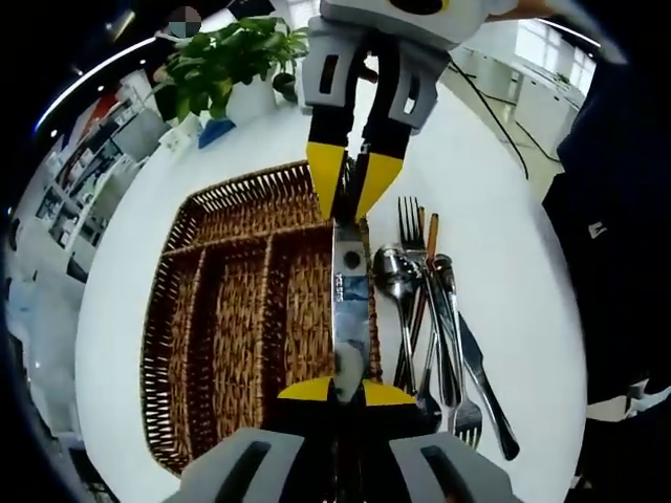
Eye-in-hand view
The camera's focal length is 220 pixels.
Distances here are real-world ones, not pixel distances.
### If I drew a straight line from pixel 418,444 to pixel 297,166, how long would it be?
11.0 inches

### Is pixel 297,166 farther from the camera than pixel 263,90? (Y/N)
N

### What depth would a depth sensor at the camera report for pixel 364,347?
4.0 inches

